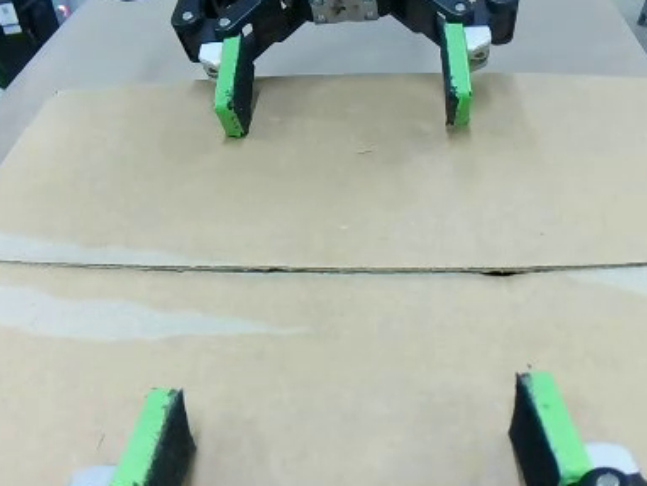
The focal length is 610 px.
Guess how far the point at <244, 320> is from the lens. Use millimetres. 185 mm
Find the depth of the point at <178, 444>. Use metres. 0.13 m
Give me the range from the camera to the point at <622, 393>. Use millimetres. 144 mm
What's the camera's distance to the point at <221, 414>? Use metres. 0.15 m
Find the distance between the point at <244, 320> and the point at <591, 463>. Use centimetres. 11 cm
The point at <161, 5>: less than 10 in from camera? No
